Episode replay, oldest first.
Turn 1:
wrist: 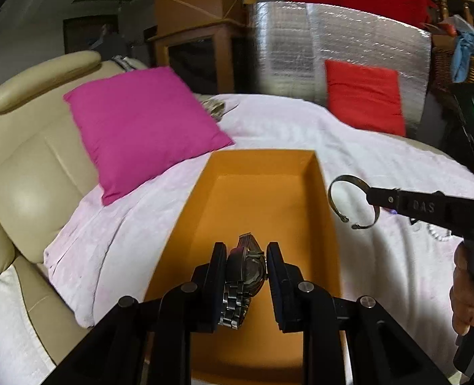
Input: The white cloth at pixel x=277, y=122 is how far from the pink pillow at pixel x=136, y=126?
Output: approximately 17.0 inches
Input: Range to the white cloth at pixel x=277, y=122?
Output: approximately 25.3 inches
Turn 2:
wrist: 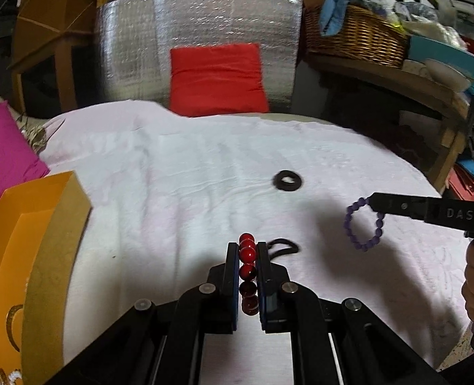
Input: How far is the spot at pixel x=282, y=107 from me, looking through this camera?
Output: approximately 40.2 inches
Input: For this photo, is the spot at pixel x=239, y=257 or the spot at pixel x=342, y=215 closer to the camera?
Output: the spot at pixel x=239, y=257
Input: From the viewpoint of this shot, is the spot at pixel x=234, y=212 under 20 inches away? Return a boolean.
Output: true
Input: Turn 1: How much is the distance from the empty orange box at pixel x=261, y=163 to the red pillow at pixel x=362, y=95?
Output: approximately 29.4 inches
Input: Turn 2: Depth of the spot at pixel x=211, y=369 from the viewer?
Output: approximately 4.7 inches
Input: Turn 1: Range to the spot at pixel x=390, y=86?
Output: approximately 27.8 inches
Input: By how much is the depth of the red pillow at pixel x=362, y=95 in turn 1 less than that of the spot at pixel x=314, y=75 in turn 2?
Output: 6.9 inches
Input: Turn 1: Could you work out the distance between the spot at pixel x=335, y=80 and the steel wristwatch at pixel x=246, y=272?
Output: approximately 40.4 inches
